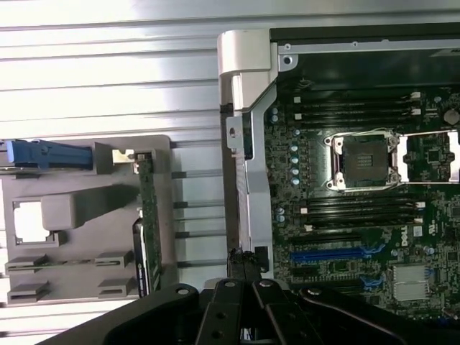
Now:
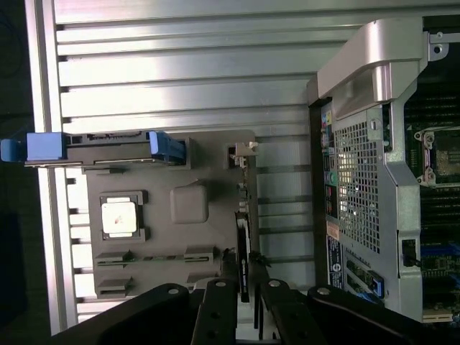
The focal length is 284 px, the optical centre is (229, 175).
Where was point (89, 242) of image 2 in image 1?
[5, 247]
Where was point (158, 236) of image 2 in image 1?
[74, 241]
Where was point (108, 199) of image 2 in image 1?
[21, 204]
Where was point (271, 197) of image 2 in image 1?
[189, 201]
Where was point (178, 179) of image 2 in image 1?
[94, 184]
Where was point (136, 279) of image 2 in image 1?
[54, 283]
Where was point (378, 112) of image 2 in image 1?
[238, 120]
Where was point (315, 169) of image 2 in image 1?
[226, 173]
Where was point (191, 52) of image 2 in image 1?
[107, 57]
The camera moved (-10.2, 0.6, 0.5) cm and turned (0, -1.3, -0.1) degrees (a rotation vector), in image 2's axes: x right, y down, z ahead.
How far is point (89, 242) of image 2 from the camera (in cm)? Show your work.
In image 1: (5, 247)
Lens distortion: small
Corrected for the turn = (5, 247) rotated by (0, 1.3, 0.1) degrees = (15, 245)
Disparity in x = 15 − 89 = -74 px
Pixels from centre = 15 − 229 = -214 px
Depth = (focal length × move right − pixels from centre × move ahead) ÷ disparity = (284 × (-10.2) − (-214) × 0.5) ÷ (-74) = (-2896.8 − (-107)) ÷ (-74) = -2789.8 ÷ (-74) = 37.7 cm
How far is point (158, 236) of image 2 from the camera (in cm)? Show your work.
In image 1: (74, 241)
Lens distortion: small
Corrected for the turn = (74, 241) rotated by (0, 1.3, 0.1) degrees = (82, 240)
Disparity in x = 82 − 158 = -76 px
Pixels from centre = 82 − 229 = -147 px
Depth = (focal length × move right − pixels from centre × move ahead) ÷ disparity = (284 × (-10.2) − (-147) × 0.5) ÷ (-76) = (-2896.8 − (-73.5)) ÷ (-76) = -2823.3 ÷ (-76) = 37.1 cm
